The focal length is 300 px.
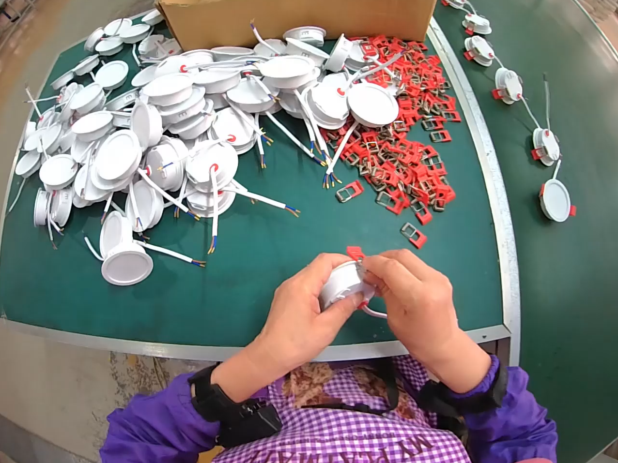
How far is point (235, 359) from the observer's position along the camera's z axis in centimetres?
24.8

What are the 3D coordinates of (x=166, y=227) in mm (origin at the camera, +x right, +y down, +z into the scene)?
(-200, -8, 386)

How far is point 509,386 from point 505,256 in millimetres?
208

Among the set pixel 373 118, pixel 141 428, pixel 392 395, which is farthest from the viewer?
pixel 373 118

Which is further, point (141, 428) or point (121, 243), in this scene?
point (121, 243)

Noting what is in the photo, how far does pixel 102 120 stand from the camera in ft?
1.18

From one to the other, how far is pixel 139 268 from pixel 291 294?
23.0cm

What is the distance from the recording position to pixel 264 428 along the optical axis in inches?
9.72

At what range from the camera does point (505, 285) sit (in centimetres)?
36.7

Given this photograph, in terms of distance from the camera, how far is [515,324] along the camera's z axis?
0.36 metres

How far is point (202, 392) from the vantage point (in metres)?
0.23

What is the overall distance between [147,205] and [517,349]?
58.7 cm

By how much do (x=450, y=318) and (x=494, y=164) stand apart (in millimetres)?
319

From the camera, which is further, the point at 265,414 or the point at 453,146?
the point at 453,146

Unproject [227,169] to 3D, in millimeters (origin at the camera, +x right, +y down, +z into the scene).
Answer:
(-101, -80, 360)

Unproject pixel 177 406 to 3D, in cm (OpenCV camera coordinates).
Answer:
(-11.8, 16.3, 22.3)

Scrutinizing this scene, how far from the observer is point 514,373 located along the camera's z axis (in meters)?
0.24

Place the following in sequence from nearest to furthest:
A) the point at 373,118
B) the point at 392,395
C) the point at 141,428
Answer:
1. the point at 141,428
2. the point at 392,395
3. the point at 373,118

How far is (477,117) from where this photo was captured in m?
0.44

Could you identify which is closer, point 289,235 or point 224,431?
point 224,431

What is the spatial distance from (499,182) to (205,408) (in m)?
0.51

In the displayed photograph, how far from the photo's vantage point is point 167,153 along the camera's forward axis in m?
0.34

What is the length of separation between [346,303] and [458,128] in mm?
354
